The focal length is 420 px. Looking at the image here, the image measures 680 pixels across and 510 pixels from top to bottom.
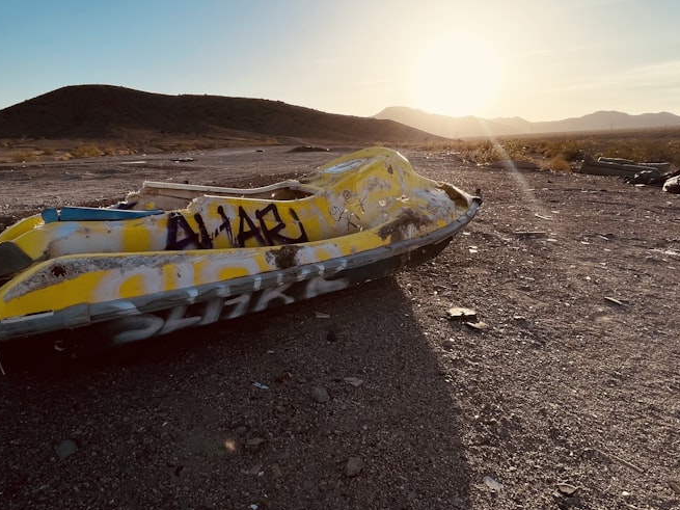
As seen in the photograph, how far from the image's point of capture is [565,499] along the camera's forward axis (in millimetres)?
1915

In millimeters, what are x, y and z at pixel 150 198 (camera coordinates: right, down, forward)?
(-1774, -522, 3926)

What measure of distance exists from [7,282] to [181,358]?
110 centimetres

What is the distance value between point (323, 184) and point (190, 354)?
6.77 feet

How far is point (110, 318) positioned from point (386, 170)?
117 inches

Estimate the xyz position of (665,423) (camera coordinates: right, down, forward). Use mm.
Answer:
(1868, 965, 2401)

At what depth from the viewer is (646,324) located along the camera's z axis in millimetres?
3606

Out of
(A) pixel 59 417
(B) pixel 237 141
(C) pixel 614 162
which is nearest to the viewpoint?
(A) pixel 59 417

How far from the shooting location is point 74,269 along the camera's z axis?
232 centimetres

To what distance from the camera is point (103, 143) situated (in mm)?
40373

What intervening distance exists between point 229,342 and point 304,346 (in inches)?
22.3

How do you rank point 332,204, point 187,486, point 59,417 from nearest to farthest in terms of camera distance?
1. point 187,486
2. point 59,417
3. point 332,204

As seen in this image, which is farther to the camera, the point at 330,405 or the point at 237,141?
the point at 237,141

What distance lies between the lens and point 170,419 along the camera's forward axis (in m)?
2.35

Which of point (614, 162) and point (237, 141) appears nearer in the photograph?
point (614, 162)

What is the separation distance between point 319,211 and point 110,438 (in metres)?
2.37

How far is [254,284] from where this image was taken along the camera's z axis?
9.18 ft

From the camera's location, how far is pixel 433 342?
3.25m

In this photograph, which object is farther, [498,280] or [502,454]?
[498,280]

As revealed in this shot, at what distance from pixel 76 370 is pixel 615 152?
24.5 meters

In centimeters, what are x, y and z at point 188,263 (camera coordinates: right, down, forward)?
(-95, 5, 262)

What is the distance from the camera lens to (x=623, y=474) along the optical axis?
2.05 m

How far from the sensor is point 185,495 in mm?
1883
